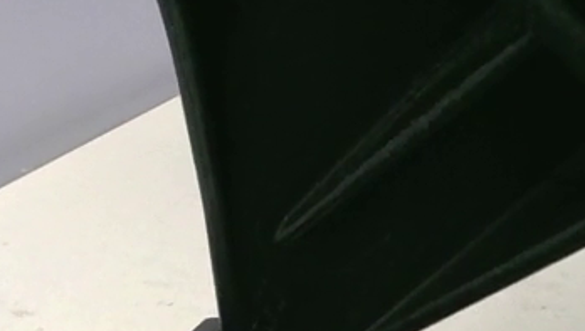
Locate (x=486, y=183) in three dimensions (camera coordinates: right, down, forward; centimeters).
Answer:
(2.5, 0.2, 9.1)

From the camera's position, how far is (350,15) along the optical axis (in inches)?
3.49

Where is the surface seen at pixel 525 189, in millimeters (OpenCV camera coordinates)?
(29, 3, 90)

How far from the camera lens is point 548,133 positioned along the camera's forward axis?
0.087 metres

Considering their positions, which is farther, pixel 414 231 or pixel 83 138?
pixel 83 138

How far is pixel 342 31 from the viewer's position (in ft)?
0.294

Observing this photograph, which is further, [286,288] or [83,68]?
[83,68]

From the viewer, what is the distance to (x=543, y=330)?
1.429 feet

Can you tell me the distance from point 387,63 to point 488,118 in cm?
1.4

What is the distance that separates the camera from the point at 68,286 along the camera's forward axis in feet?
1.787

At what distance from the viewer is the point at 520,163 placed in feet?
0.293

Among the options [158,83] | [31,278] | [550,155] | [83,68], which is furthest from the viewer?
[158,83]

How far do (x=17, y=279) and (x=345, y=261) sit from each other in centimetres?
51.6

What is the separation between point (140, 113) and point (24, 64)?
0.152 meters

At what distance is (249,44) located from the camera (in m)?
0.093

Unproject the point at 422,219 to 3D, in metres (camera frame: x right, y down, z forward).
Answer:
(0.017, 0.007, 0.096)

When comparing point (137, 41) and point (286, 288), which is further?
point (137, 41)

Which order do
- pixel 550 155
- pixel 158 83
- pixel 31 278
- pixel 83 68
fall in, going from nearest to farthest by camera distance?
pixel 550 155 → pixel 31 278 → pixel 83 68 → pixel 158 83

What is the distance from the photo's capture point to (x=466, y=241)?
3.74 inches

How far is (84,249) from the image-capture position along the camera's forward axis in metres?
0.585

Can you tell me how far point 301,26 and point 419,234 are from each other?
3.1cm

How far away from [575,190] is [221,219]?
48mm
